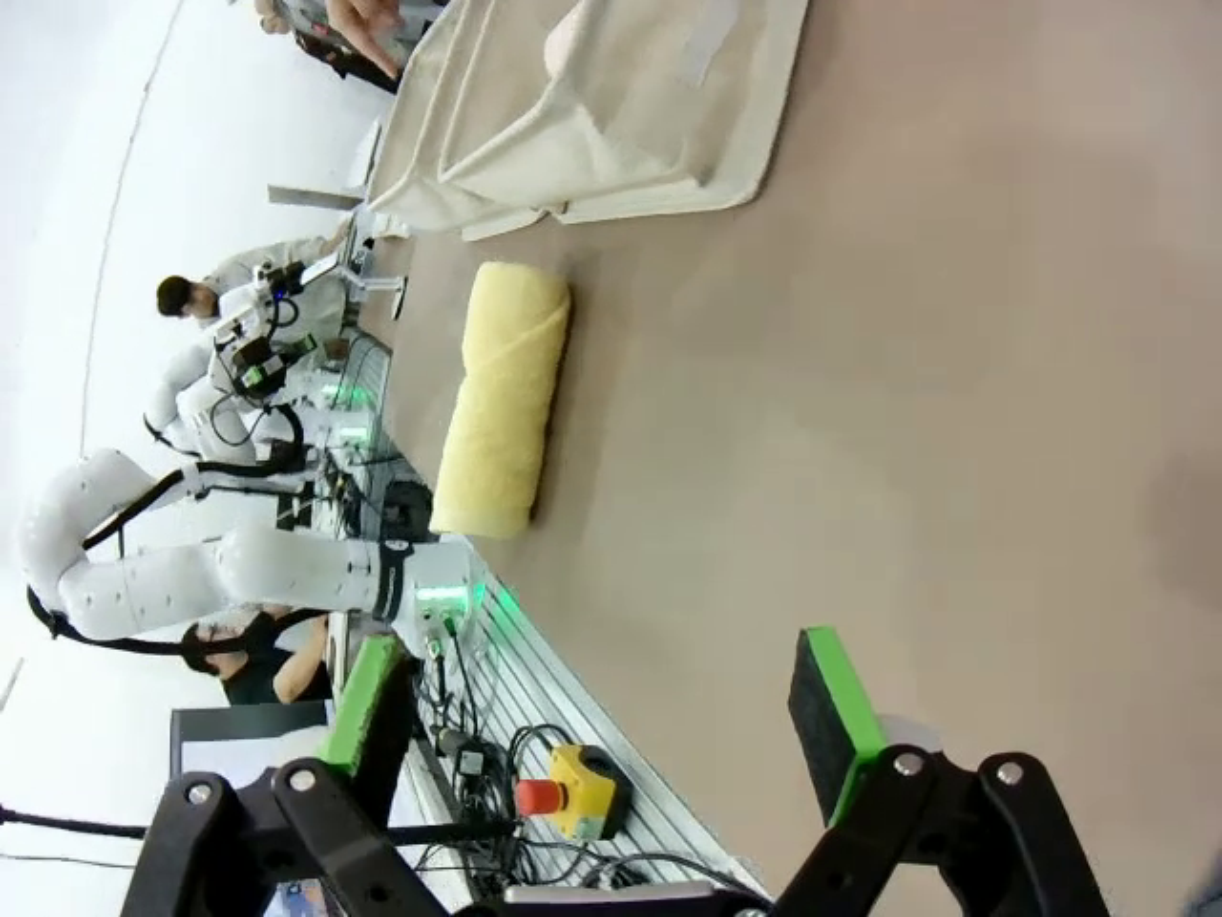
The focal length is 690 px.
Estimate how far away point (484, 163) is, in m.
0.428
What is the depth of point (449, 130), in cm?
51.7
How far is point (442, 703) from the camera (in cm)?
108.1
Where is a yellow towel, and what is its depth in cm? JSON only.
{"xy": [520, 304], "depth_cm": 50.4}
